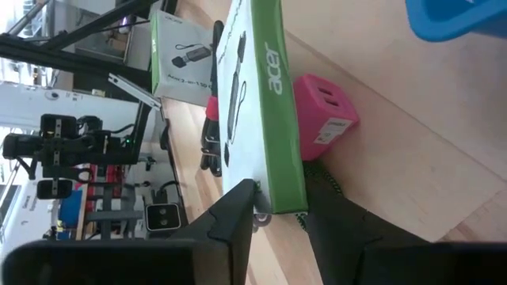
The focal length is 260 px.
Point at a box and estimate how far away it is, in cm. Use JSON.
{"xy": [182, 39], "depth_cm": 25.6}
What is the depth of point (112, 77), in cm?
60.3
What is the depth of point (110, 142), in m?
0.724
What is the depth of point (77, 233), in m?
2.597
